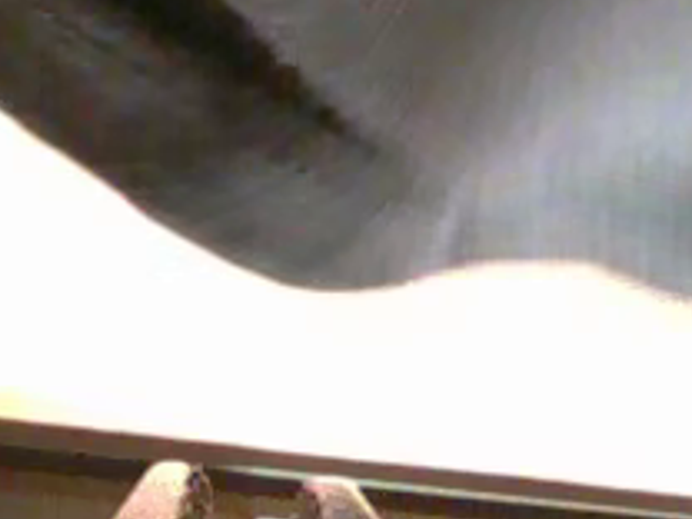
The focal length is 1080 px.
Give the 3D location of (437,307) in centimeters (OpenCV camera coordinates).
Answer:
(1.7, 0.9, 21.5)

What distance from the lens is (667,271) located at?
0.655ft

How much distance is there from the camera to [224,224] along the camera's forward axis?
0.554 feet

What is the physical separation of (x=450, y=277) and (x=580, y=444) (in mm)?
96

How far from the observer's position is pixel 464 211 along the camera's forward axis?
18.0cm

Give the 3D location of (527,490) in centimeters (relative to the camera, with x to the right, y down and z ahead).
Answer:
(4.9, 6.2, 31.0)

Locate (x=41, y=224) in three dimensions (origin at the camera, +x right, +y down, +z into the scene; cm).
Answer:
(-5.6, -0.6, 19.4)

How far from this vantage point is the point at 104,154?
0.492 feet

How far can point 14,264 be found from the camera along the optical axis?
20.8 centimetres

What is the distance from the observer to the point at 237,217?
169 millimetres

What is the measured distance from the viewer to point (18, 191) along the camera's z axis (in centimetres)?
18.4

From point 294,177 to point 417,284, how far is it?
49mm

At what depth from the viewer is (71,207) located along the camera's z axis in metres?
0.19

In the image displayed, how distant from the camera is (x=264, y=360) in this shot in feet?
0.80
